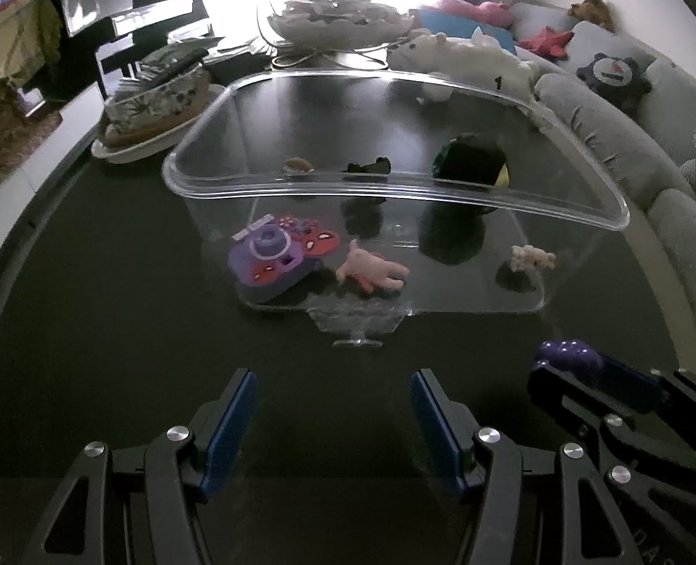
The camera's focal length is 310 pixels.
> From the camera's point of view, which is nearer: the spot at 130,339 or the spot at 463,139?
the spot at 130,339
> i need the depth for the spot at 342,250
~7.1in
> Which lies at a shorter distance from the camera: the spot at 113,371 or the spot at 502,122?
the spot at 113,371
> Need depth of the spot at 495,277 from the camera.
~7.9in
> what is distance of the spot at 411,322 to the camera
~7.0in
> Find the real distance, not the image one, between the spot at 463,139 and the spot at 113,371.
~11.2in
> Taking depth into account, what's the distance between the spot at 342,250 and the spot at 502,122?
~6.8in
